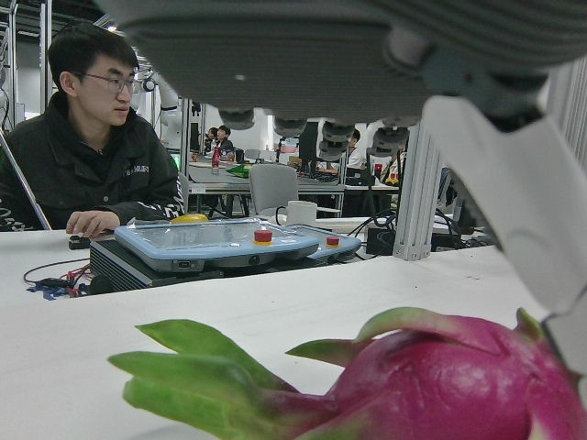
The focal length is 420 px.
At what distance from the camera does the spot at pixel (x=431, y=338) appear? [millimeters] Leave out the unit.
190
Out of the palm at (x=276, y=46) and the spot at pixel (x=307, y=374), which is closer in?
palm at (x=276, y=46)
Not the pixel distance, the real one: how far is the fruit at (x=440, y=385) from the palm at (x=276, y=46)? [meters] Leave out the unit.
0.145
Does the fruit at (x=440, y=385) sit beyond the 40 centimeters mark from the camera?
No
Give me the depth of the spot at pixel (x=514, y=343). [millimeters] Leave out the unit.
189
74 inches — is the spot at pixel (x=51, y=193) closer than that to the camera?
Yes
